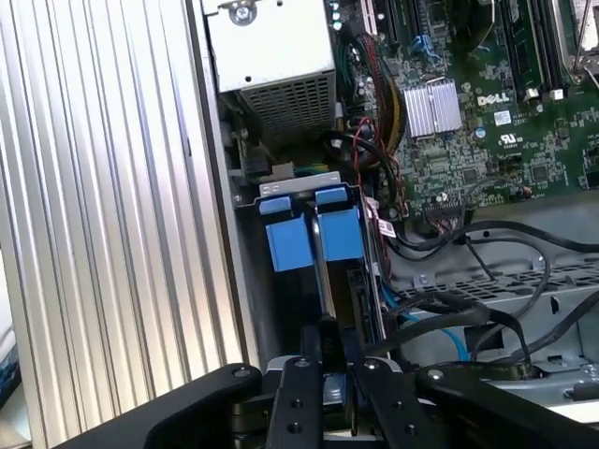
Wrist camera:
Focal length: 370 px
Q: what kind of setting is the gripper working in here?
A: it's reaching into an open computer case with a circuit board and cables inside.
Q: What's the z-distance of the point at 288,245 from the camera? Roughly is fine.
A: About 8 inches.
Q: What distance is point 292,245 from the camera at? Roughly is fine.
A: About 8 inches.
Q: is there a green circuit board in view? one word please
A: yes
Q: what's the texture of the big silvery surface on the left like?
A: it's ribbed, with long ridges running along it.
